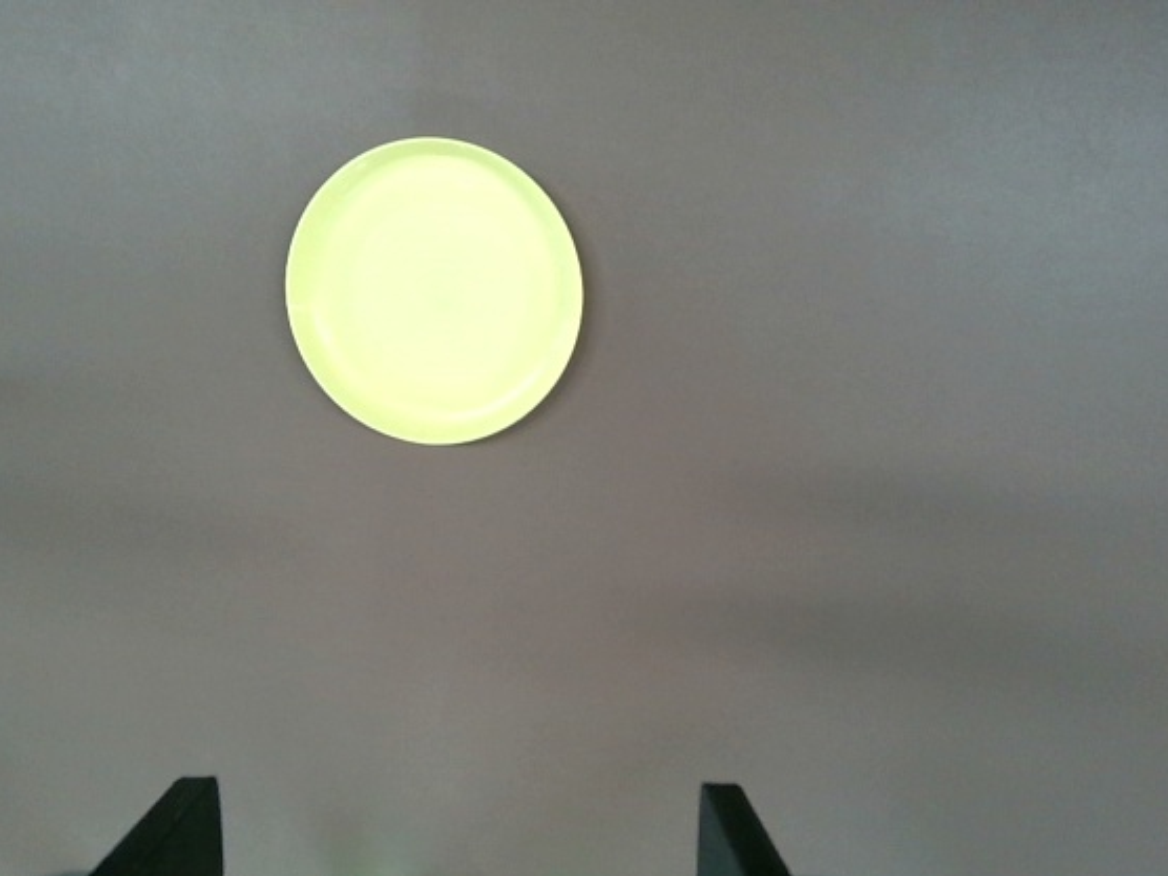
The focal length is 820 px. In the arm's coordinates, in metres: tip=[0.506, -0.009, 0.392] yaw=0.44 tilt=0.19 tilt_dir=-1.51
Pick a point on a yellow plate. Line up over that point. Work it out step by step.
Yellow plate: pixel (435, 274)
Where the gripper would land: (541, 427)
Offset right in the picture ≈ -0.066 m
Offset up in the picture ≈ 0.099 m
Picture right, in the arm's axes = (cos(yaw), sin(yaw)) = (cos(0.44), sin(0.44)) = (0.905, 0.426)
Picture up, in the arm's axes = (-sin(yaw), cos(yaw)) = (-0.426, 0.905)
Move = offset right * picture right + offset up * picture up = -0.066 * (0.905, 0.426) + 0.099 * (-0.426, 0.905) = (-0.102, 0.061) m
Goal = tip + move = (0.506, -0.009) + (-0.102, 0.061) = (0.404, 0.052) m
Distance to move = sqrt((-0.102)^2 + 0.061^2) = 0.119 m
Lined up to begin with (within 0.02 m)? 0.119 >= 0.02, so no
